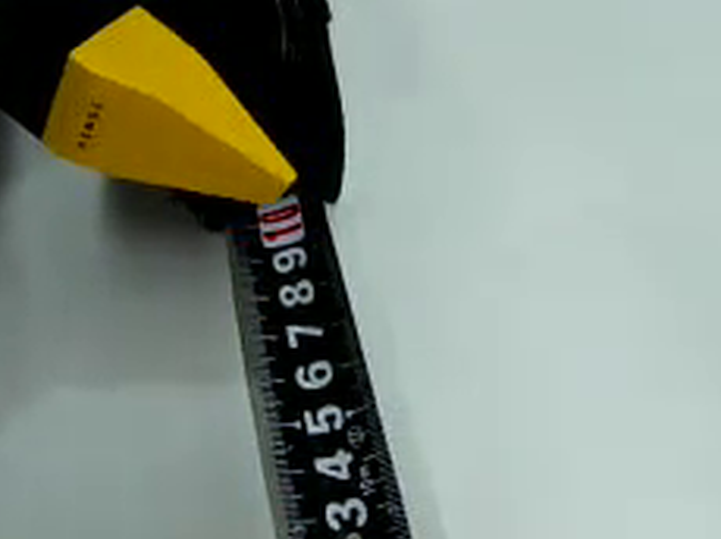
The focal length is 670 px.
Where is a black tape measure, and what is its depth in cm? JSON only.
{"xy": [330, 474], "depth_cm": 12.0}
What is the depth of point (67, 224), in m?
0.175
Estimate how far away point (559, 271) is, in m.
0.159
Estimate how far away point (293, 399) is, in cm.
12.7
